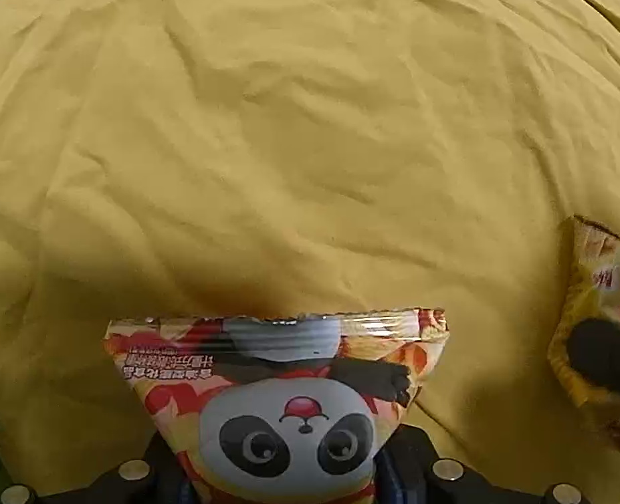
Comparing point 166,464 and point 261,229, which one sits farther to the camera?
point 261,229

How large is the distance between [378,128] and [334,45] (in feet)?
0.097

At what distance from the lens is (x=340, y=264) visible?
11.6 cm

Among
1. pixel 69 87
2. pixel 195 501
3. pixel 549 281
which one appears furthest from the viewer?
pixel 549 281

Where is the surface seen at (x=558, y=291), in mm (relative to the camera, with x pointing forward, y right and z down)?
(123, 86, 12)

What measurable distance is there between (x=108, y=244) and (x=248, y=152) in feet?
0.157

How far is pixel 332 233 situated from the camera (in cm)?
11.5

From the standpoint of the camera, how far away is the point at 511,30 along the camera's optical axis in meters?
0.122

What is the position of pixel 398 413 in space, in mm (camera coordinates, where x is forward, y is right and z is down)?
(83, 20, 35)

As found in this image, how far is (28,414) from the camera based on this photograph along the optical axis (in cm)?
10.3

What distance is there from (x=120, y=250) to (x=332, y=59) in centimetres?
8.4

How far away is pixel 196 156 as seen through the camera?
11.0 centimetres

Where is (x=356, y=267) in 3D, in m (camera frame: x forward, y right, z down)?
(0.116, 0.013, 0.004)

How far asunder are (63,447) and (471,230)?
14.8 cm

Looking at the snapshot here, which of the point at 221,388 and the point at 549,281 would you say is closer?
the point at 221,388

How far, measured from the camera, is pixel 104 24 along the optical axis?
103mm

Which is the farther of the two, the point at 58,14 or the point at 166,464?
the point at 58,14

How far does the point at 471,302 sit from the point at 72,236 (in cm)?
12.2

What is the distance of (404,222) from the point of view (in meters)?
0.118

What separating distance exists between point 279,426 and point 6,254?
0.099 meters

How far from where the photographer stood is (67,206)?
0.104 metres

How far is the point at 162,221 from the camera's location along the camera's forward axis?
0.109 m

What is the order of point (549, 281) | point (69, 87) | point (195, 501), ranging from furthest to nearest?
point (549, 281) → point (69, 87) → point (195, 501)
